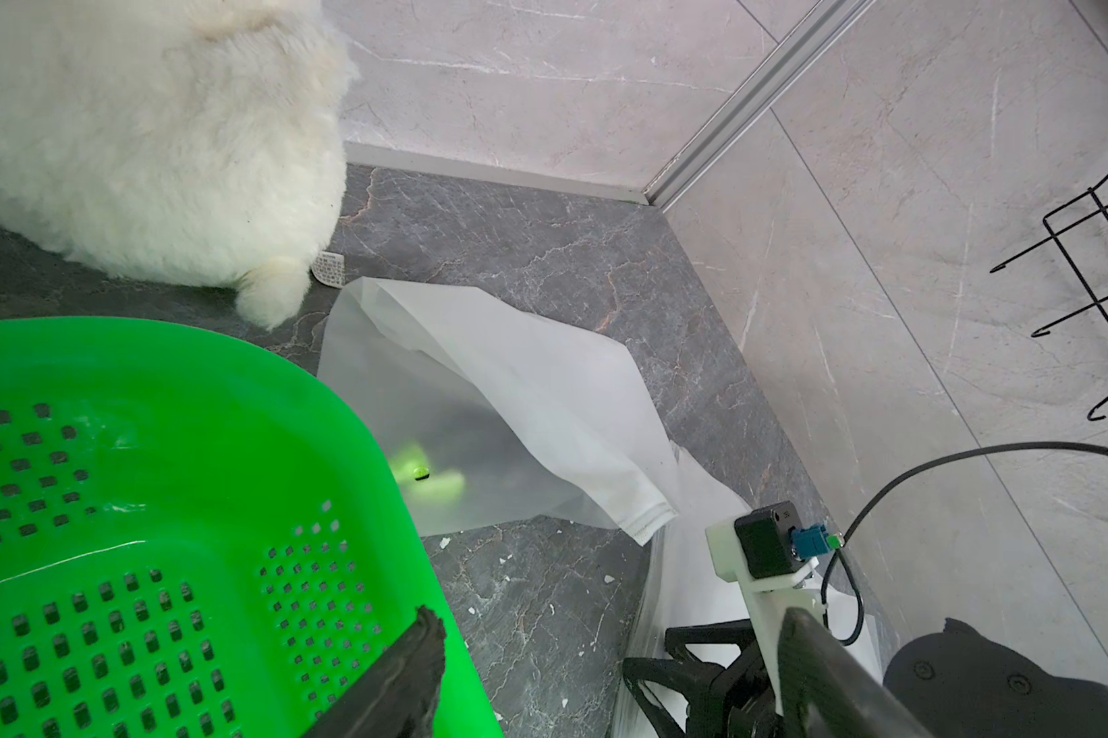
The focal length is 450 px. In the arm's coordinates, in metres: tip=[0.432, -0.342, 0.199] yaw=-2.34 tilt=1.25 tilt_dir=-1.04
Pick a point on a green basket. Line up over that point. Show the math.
Green basket: pixel (197, 560)
Going straight down, the gripper lands at: (451, 691)
Error right in the image ≈ -0.083 m
Error up in the image ≈ 0.045 m
Image right, in the arm's axes = (cos(yaw), sin(yaw)) = (cos(-2.34), sin(-2.34)) = (-0.696, -0.718)
Image up, in the arm's axes = (-sin(yaw), cos(yaw)) = (0.718, -0.696)
Move = error right × image right + error up × image up = -0.083 × (-0.696, -0.718) + 0.045 × (0.718, -0.696) = (0.090, 0.028) m
New position = tip + move = (0.432, -0.342) + (0.090, 0.028) = (0.522, -0.314) m
Length of the move = √(0.090² + 0.028²) = 0.094 m
Lined up already (within 0.02 m)? 0.094 ≥ 0.02, so no
